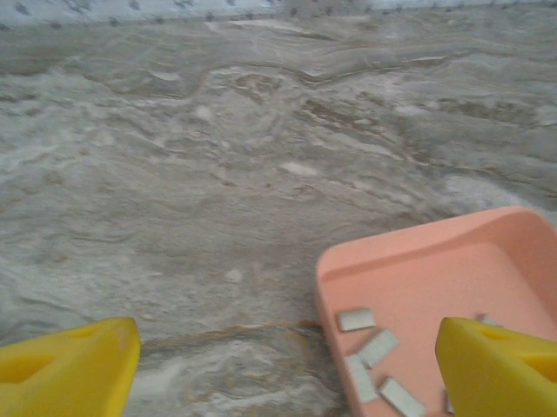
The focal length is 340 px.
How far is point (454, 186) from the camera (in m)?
0.31
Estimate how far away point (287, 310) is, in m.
0.23
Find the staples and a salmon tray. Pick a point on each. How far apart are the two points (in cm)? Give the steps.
Staples: pixel (357, 320), depth ≈ 22.6 cm
Salmon tray: pixel (391, 247), depth ≈ 24.1 cm
Difference across the image ≈ 5.4 cm
Depth difference = 24.1 − 22.6 = 1.5 cm
Straight-line distance = √(difference across the image² + depth difference²) = √(5.4² + 1.5²) = 5.6 cm
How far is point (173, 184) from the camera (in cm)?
28.0
